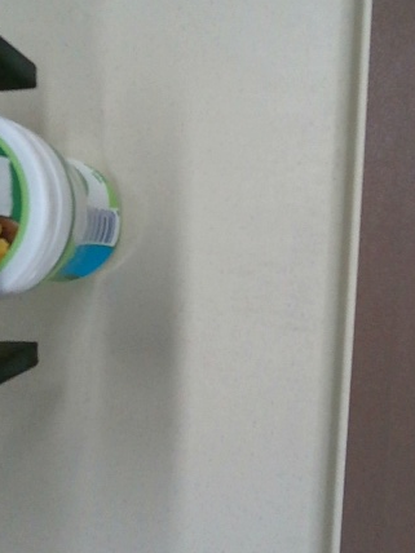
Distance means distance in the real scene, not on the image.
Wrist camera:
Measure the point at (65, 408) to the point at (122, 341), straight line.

Looks like 3.9 centimetres.

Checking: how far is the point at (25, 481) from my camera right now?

It's roughly 22.2 centimetres from the lens.

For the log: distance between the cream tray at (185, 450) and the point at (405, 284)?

Roughly 11.4 centimetres.

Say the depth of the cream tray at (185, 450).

The camera is 21.4 centimetres from the cream tray at (185, 450).

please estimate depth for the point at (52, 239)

Roughly 13.5 centimetres.

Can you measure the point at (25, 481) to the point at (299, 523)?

The distance is about 11.9 centimetres.

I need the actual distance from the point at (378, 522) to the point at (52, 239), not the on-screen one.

It comes to 17.6 centimetres.

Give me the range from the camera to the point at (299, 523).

About 21.2 centimetres from the camera.

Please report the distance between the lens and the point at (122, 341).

I'd say 21.4 centimetres.

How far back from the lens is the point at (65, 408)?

The depth is 21.8 centimetres.

